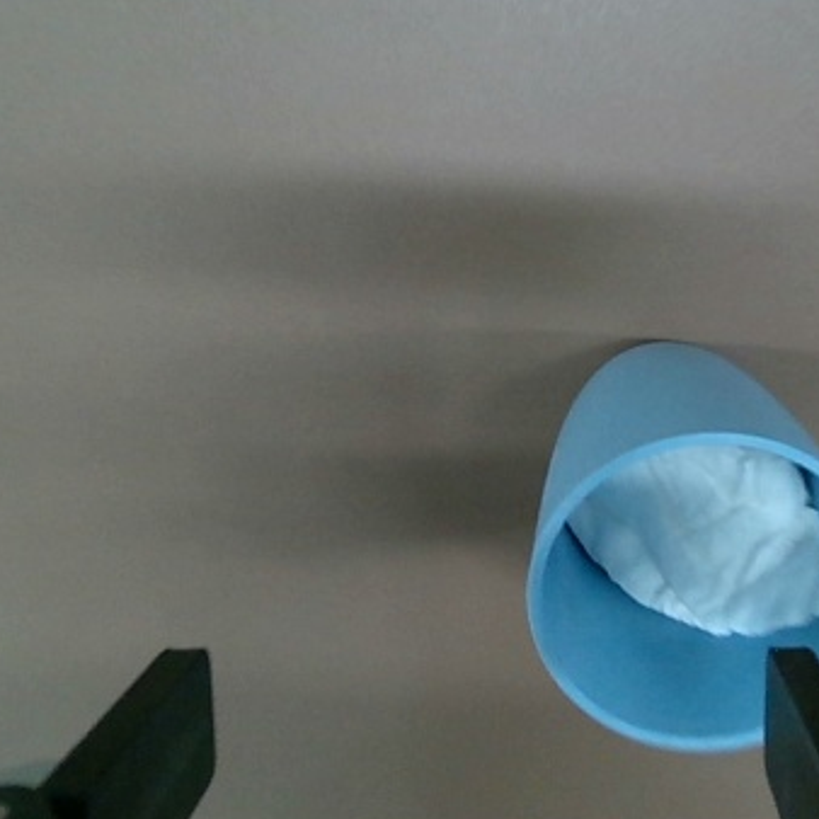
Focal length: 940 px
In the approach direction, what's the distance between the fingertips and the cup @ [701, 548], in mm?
81 millimetres
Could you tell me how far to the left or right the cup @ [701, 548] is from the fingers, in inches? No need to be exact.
right: 2 inches
